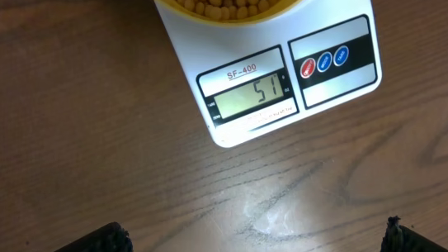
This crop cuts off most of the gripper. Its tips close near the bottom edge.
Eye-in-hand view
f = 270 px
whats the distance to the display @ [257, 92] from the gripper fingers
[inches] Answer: 5.3 in
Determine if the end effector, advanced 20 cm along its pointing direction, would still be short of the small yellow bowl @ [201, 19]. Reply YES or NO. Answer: NO
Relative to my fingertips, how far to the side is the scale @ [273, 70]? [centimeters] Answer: Right 1.3 cm
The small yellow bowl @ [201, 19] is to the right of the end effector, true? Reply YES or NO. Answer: NO
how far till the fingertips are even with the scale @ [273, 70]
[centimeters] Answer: 13.8 cm
